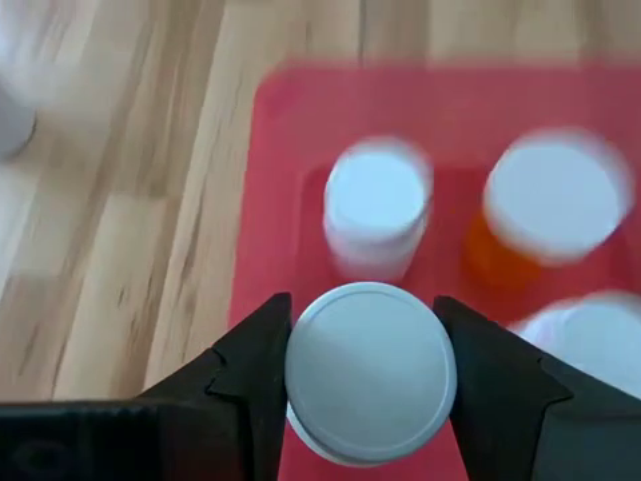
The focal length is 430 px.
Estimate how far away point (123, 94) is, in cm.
26.6
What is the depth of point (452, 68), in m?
0.172
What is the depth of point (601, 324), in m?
0.130
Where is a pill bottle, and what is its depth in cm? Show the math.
Location: (370, 372)
Endpoints: (285, 374), (456, 374)
Size in pixels = 456 - 285 = 171 px
Physical size ~ 3.4 cm
Depth = focal length * physical size / size in pixels = 430 * 3.4 / 171 = 8.5 cm
